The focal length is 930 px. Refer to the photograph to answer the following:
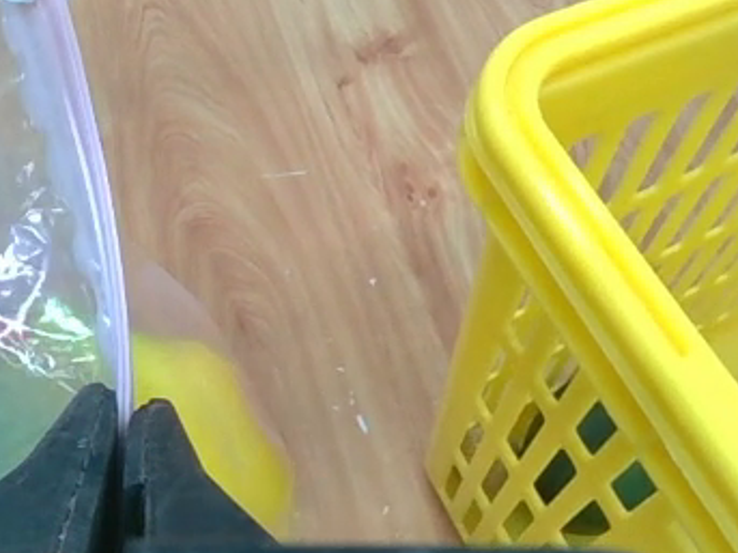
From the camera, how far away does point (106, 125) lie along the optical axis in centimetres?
46.0

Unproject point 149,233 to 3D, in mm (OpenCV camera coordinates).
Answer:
(-106, -21, 436)

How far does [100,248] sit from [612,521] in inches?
6.19

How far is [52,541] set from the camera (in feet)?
0.266

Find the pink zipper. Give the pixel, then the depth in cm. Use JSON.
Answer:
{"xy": [67, 112], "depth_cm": 14.5}

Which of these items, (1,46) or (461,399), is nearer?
(1,46)

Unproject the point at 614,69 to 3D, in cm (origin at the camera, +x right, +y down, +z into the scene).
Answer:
(4.9, -4.3, 21.0)

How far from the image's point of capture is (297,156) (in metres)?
0.469

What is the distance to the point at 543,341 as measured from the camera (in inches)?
9.29

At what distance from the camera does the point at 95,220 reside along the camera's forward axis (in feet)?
0.469

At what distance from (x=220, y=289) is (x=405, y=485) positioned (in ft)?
0.395

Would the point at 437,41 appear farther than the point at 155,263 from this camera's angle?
Yes

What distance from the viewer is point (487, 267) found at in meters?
0.250

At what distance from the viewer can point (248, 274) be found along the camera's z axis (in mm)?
434

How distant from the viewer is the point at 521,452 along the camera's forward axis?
293 mm

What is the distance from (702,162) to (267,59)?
26.5 centimetres

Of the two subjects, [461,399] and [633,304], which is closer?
[633,304]

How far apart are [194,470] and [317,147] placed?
0.379 m
